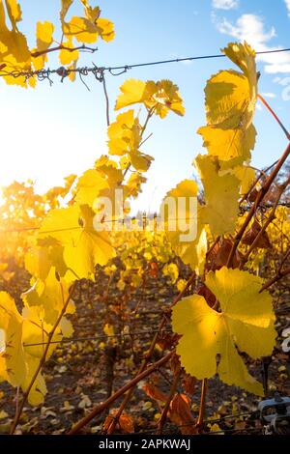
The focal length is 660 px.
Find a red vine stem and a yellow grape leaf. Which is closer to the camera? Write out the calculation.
Red vine stem: at (41, 360), depth ≈ 82.7 cm
Yellow grape leaf: at (225, 328), depth ≈ 68.1 cm
Depths: 68.1 < 82.7
Closer: yellow grape leaf
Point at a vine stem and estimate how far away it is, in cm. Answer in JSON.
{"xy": [147, 357], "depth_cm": 85.5}
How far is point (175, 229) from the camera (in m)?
0.691
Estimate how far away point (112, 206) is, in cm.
77.9
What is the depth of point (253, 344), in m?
0.670
